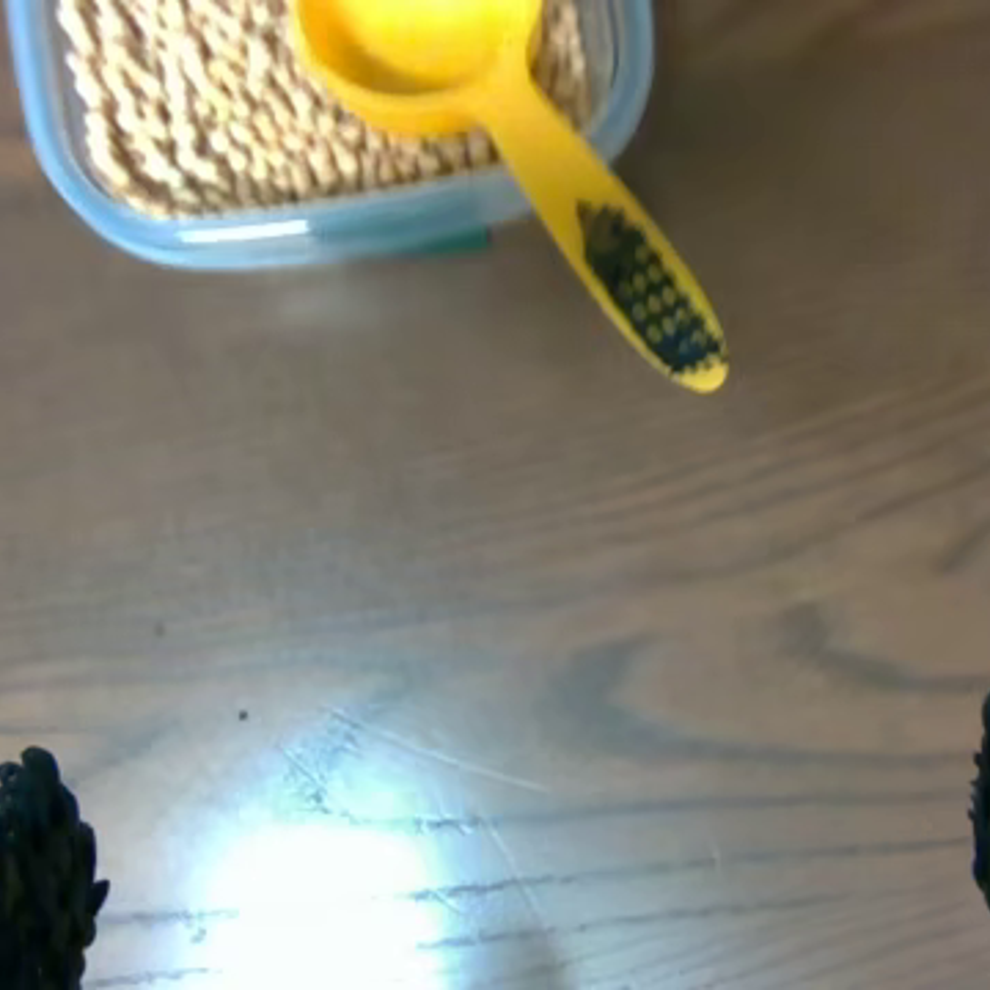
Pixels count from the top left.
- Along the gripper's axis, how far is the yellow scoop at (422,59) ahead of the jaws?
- about 196 millimeters
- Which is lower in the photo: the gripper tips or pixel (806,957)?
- pixel (806,957)
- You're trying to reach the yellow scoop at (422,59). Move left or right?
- left
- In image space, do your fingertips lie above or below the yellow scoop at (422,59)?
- below
